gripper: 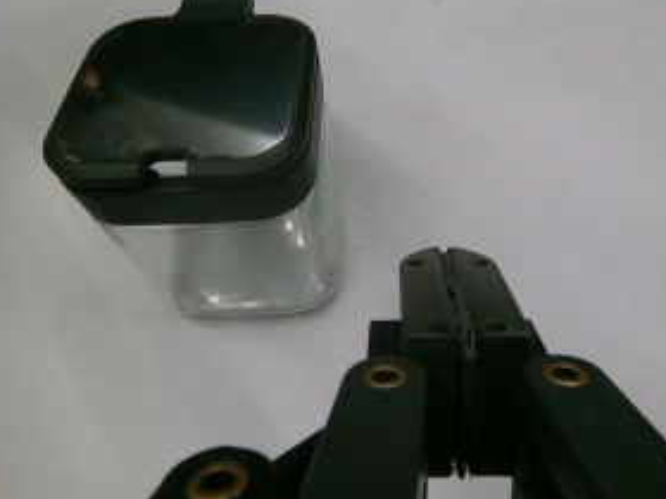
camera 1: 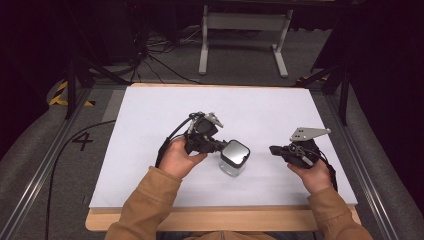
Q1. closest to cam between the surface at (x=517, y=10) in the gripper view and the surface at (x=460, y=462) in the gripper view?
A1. It's the surface at (x=460, y=462) in the gripper view.

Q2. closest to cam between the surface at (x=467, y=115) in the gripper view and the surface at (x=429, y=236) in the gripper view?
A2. The nearer one is the surface at (x=429, y=236) in the gripper view.

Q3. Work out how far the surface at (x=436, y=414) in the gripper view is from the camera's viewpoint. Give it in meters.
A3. About 0.076 m from the camera.

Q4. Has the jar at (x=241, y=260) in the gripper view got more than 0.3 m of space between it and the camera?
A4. No

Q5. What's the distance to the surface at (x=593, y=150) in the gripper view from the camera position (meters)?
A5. Looks like 0.243 m.

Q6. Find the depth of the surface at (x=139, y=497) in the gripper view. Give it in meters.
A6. Depth: 0.182 m.

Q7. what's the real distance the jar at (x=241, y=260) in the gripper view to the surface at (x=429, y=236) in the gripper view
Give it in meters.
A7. About 0.088 m apart.

